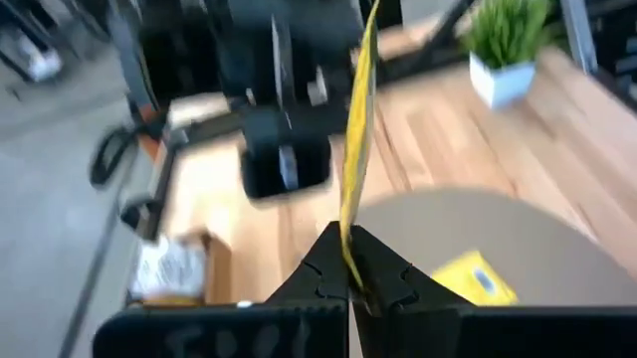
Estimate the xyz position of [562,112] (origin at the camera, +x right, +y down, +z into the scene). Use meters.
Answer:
(0.344, -0.099, 0.455)

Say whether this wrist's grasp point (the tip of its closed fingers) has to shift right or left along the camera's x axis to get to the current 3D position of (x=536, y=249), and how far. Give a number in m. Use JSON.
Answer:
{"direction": "right", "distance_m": 0.231}

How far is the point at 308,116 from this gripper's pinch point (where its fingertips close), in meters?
0.07

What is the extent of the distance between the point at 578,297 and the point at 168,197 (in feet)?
1.99

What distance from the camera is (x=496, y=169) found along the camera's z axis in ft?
1.42

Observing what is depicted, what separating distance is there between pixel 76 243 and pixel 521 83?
7.475ft

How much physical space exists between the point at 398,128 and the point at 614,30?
0.40 meters

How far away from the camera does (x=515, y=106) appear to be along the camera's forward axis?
1.595ft

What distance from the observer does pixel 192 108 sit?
72.1 cm

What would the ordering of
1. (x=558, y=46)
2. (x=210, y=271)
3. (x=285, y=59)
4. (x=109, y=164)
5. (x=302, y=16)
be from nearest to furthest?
1. (x=302, y=16)
2. (x=285, y=59)
3. (x=210, y=271)
4. (x=558, y=46)
5. (x=109, y=164)

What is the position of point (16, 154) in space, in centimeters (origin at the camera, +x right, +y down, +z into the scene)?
(-261.5, -23.6, 273.6)

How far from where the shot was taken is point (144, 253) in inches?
16.13

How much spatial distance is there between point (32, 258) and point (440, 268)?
2.42 m

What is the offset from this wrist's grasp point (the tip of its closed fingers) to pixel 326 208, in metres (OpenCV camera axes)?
(-0.002, 0.019, 0.365)

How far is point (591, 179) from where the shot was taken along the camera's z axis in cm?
38.7

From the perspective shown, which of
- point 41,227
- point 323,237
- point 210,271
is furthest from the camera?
point 41,227

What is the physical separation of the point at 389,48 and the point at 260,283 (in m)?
0.52

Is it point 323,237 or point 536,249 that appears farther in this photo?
point 536,249

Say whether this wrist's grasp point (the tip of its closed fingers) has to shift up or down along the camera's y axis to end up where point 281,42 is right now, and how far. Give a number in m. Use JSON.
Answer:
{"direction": "up", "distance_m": 0.093}

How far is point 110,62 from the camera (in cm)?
335.3

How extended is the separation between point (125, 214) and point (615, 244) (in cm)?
68.7

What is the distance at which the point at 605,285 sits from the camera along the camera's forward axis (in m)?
0.32

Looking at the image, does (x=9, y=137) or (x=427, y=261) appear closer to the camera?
(x=427, y=261)

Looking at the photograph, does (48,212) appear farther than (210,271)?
Yes

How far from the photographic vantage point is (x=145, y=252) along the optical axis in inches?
16.17

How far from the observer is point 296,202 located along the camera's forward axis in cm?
49.8

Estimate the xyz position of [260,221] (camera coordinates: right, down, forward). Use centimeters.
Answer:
(-9.4, 6.0, 49.6)
